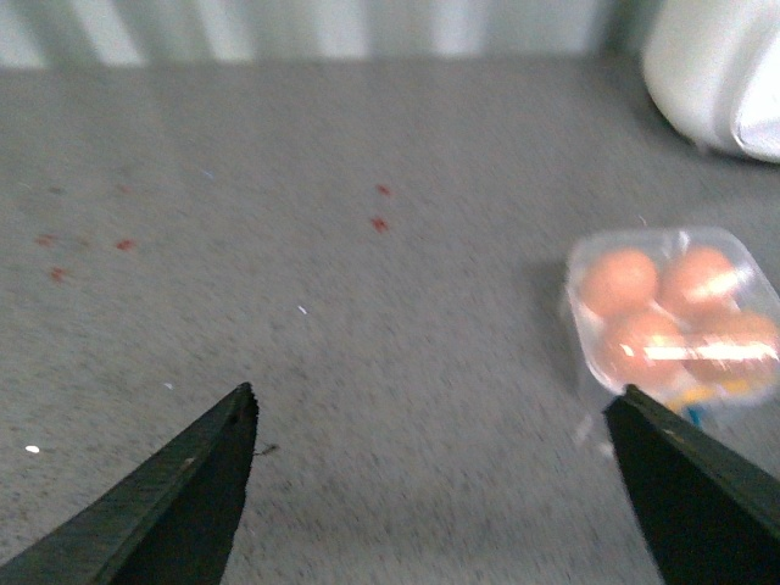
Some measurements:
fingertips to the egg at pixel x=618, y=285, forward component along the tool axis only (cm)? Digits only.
16.4

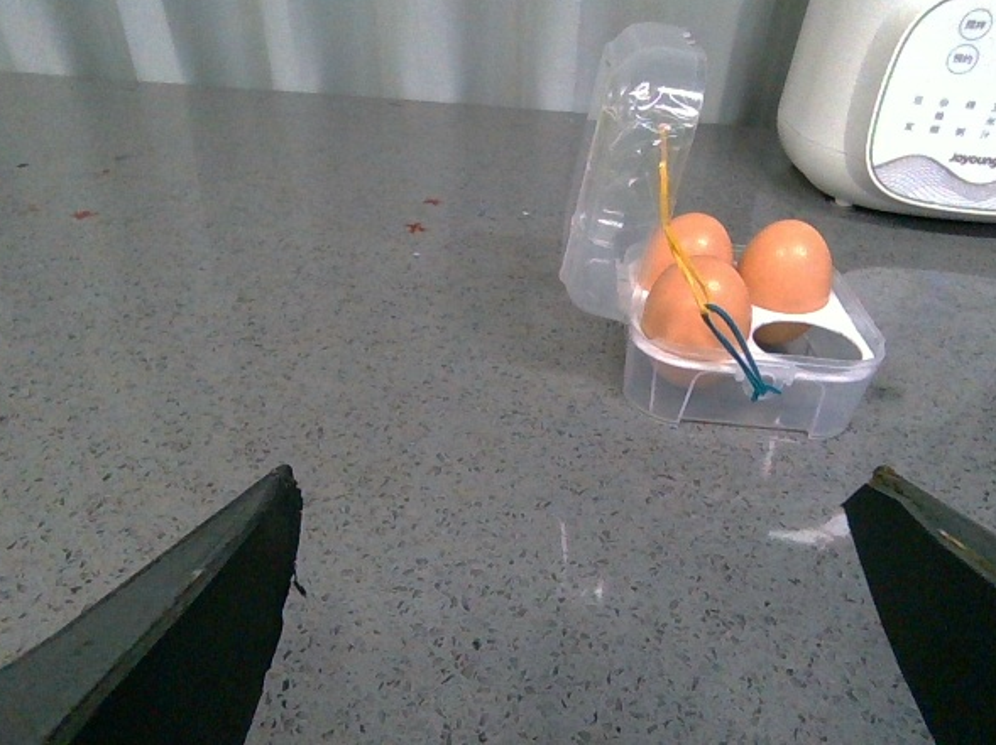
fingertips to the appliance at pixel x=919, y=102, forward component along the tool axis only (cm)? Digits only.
36.3

